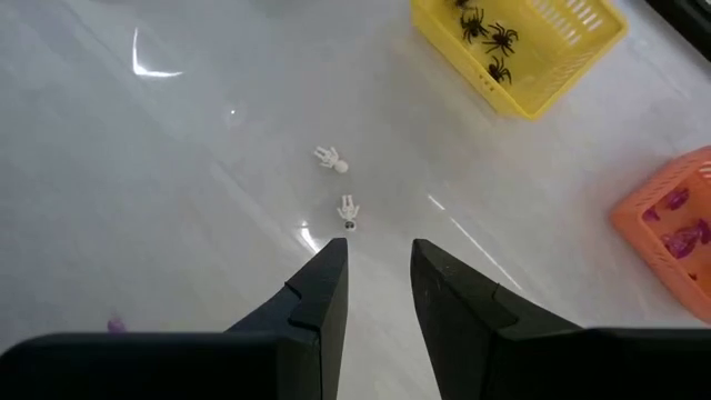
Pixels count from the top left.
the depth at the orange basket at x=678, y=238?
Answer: ~336 mm.
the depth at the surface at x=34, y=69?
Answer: ~349 mm.
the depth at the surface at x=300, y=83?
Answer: ~345 mm.
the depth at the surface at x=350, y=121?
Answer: ~344 mm.
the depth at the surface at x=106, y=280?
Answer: ~347 mm.
